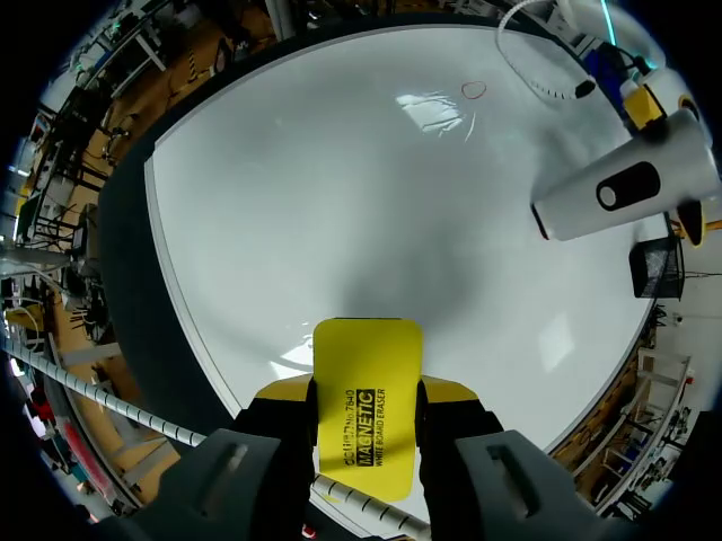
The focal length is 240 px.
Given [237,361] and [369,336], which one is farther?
[237,361]

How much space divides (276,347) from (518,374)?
0.21 m

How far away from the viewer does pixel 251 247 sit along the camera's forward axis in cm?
17.3

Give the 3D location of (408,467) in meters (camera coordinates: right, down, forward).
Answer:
(0.020, 0.090, 0.084)

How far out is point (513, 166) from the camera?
0.593ft

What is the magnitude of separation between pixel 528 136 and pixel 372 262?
22.5 cm

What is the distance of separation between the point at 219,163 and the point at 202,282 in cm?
11.2

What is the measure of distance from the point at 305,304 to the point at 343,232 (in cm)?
6.1

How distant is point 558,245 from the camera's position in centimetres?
17.9

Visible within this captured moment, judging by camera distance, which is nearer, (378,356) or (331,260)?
(378,356)

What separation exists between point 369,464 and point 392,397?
37mm

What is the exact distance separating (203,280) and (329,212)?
0.12 meters

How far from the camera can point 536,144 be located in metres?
0.18

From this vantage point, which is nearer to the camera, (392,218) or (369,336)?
(369,336)

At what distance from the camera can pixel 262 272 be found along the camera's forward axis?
6.78 inches

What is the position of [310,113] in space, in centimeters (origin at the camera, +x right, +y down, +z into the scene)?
(-5.2, -15.1, 17.9)

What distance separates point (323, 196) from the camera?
176 millimetres

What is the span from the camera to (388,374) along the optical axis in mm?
93

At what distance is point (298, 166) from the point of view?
176 millimetres

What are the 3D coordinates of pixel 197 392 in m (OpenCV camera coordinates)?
(-0.162, 0.112, 0.165)

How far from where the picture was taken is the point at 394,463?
0.276ft
